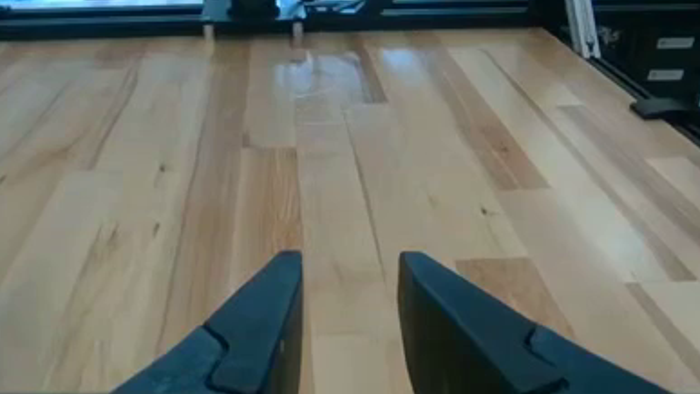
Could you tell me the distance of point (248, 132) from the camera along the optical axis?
488 millimetres

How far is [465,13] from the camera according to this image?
73.5cm

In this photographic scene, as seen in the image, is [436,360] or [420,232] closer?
[436,360]

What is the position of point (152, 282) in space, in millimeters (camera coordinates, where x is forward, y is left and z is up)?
(332, 114, -50)

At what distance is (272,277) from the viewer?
0.304 ft

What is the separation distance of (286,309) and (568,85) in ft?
1.873

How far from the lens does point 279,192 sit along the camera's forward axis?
415 millimetres

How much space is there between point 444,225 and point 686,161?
0.217 meters

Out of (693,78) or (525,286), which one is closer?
(525,286)

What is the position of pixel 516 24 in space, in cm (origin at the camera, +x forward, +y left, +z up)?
(74.8, -20.7, 21.7)

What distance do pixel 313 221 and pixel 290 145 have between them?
0.345 feet

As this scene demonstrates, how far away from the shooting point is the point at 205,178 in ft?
1.403

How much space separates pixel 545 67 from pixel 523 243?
0.319m

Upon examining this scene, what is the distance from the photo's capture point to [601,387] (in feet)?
0.206

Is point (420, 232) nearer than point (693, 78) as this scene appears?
Yes

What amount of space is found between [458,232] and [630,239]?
0.107m

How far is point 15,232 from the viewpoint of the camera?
36.4 centimetres

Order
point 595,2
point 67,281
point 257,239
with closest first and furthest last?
point 67,281, point 257,239, point 595,2

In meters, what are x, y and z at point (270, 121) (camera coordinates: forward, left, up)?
(0.505, 0.070, 0.065)

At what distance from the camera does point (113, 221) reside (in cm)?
37.8

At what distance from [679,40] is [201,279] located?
2.350 feet

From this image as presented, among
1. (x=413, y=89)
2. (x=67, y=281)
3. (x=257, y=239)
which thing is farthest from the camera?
(x=413, y=89)

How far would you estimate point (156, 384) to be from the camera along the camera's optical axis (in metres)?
0.060
